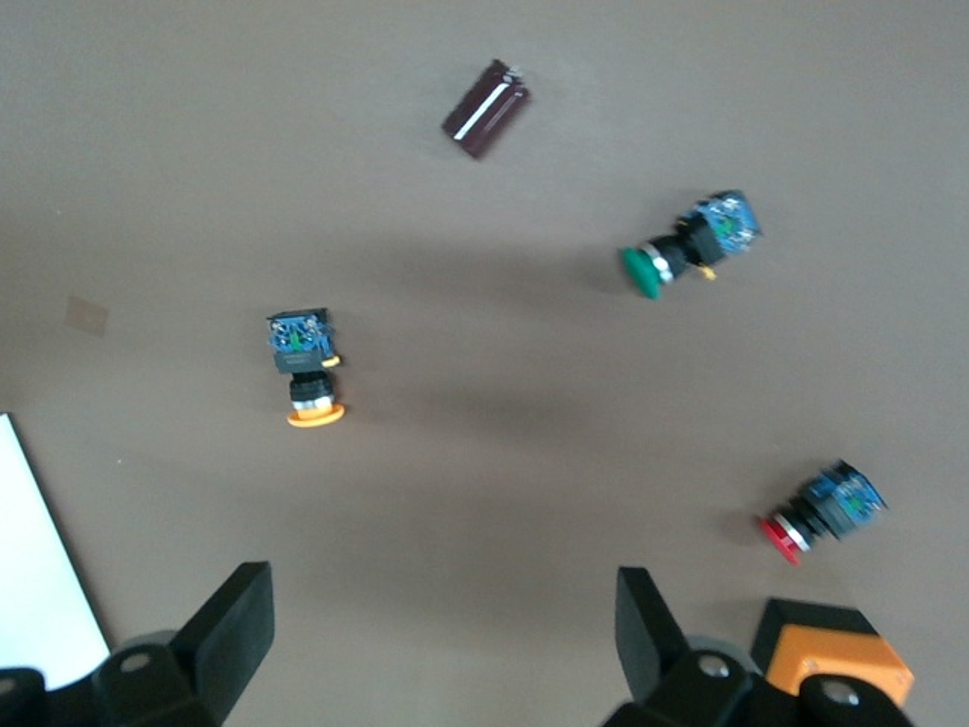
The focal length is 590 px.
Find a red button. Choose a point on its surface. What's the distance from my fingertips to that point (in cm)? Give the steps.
Where the fingertips would meet: pixel (449, 579), depth ≈ 16.4 cm
Red button: pixel (816, 511), depth ≈ 41.6 cm
Ahead = object depth − fingertip depth = 41.6 − 16.4 = 25.2 cm
Right of the fingertips ≈ 24.6 cm
Down from the fingertips ≈ 4.4 cm
Total distance = √(ahead² + right² + down²) = √(25.2² + 24.6² + 4.4²) = 35.5 cm
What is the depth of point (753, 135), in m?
0.36
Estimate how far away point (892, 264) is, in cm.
38.4
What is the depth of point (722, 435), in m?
0.42
